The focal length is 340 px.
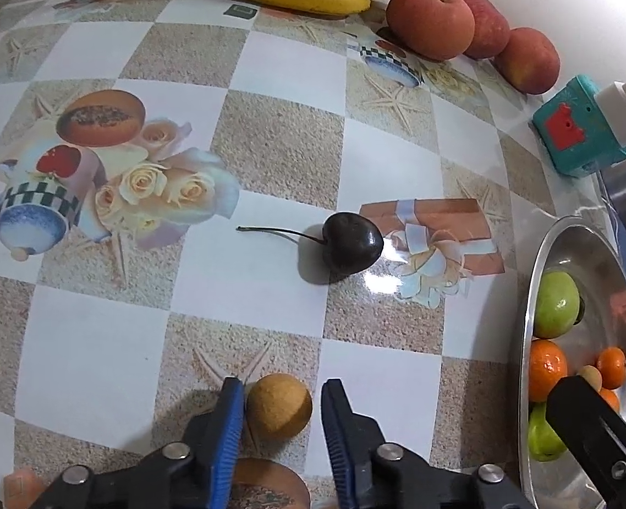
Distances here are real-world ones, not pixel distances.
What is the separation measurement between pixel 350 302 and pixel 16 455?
0.567 feet

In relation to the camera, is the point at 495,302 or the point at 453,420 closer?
the point at 453,420

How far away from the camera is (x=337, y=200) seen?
6.60 inches

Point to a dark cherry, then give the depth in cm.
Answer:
(352, 242), 14.2 cm

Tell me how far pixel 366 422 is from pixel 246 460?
62mm

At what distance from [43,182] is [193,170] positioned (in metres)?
0.079

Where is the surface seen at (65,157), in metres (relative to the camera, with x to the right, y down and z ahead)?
(-0.122, -0.055, 0.133)

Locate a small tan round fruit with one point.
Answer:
(278, 404)

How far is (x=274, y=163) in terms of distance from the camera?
0.537 ft

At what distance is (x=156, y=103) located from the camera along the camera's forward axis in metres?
0.155

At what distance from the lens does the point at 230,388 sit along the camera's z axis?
0.106m

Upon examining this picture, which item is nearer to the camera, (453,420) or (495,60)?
(453,420)

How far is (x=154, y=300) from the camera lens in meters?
0.128

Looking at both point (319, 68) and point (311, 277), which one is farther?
point (319, 68)

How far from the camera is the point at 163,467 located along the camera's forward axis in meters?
0.062

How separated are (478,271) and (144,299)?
17.9 centimetres

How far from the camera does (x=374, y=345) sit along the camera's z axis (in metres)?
0.151

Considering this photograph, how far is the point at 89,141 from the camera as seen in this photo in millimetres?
139

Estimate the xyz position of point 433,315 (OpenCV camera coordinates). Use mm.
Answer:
(63, 30, 166)
